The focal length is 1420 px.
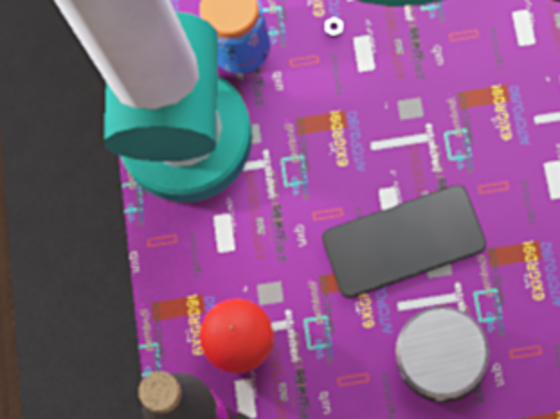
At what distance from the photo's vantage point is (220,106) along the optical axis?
1383 mm

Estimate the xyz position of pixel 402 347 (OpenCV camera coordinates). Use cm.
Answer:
(11.2, 12.7, 129.9)

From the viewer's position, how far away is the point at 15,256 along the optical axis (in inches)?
88.67

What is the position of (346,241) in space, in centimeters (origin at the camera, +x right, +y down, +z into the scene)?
(6.4, 3.1, 136.0)

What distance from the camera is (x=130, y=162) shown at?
1376 mm

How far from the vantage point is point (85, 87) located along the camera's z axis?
232.2 cm

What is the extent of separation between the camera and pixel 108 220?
225.4 cm

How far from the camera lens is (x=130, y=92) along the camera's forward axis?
118.2 centimetres

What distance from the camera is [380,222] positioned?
4.470ft

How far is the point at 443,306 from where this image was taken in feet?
4.298

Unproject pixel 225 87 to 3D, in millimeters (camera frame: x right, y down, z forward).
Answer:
(-53, -120, 1388)

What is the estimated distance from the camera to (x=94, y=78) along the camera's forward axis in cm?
232.5
